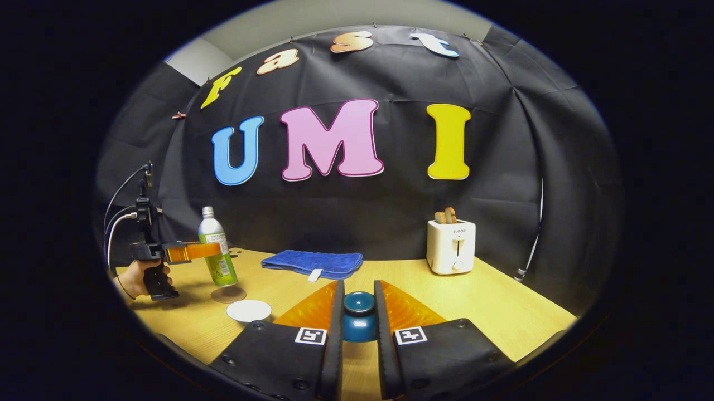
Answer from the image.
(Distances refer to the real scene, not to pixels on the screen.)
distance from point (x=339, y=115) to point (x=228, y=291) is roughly 77.0 cm
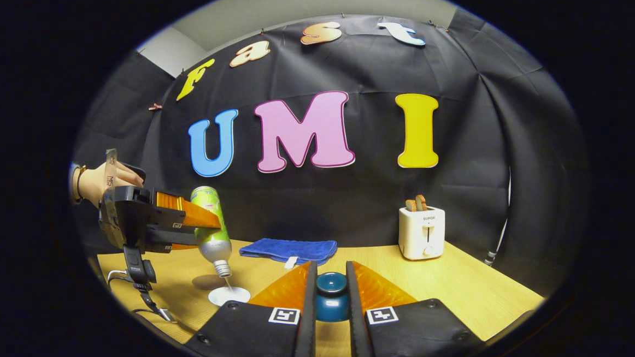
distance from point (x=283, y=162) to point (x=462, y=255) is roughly 75.5 cm
